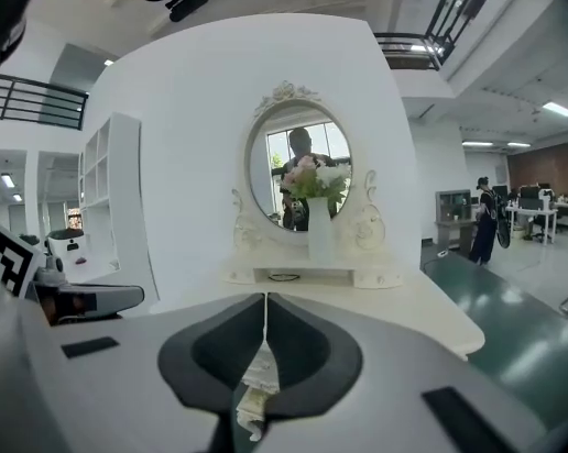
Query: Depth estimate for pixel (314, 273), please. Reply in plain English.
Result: Pixel (314, 273) has a depth from the camera of 655 millimeters.
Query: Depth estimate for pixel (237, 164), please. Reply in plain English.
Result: Pixel (237, 164) has a depth from the camera of 711 millimeters.
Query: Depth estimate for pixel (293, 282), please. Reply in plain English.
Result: Pixel (293, 282) has a depth from the camera of 670 millimeters.
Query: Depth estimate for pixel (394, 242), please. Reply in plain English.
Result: Pixel (394, 242) has a depth from the camera of 604 millimeters.
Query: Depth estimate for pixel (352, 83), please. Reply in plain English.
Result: Pixel (352, 83) has a depth from the camera of 537 millimeters.
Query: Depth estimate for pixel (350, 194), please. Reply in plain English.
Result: Pixel (350, 194) has a depth from the camera of 616 millimeters.
